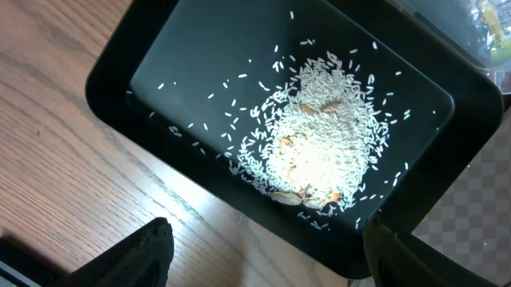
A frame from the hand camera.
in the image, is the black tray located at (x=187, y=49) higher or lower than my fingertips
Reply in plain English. In the image, the black tray located at (x=187, y=49) appears higher than the fingertips.
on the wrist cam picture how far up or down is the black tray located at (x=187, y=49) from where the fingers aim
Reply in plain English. A correction of 3.2 cm up.
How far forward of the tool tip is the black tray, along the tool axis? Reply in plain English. It's 17.3 cm.
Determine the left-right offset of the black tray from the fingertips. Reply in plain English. I'd say 6.7 cm to the left.
